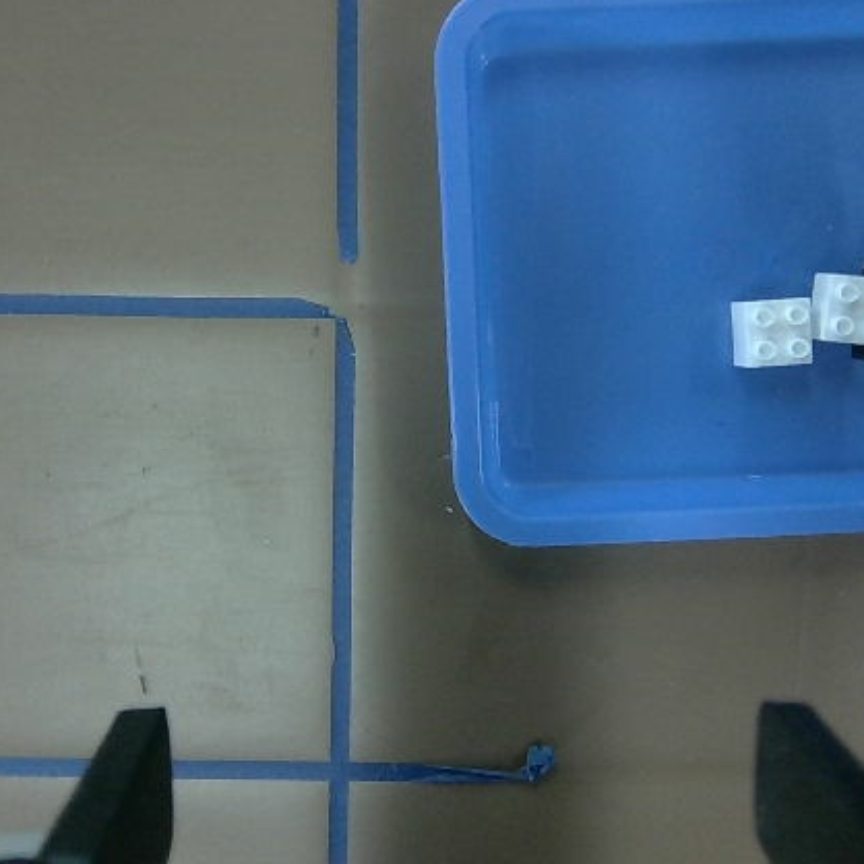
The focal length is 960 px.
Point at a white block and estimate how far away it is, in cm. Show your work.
Pixel: (772, 327)
Opposite edges: (734, 335), (808, 330)
Apparent size = √((808 − 734)² + (335 − 330)²) = 74 px
True size ≈ 3.5 cm
Depth = focal length × true size / apparent size = 960 × 3.5 / 74 = 45.4 cm
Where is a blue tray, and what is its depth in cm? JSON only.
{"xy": [670, 145], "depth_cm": 48.0}
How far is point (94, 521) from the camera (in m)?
0.491
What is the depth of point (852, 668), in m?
0.496
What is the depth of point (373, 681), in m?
0.496
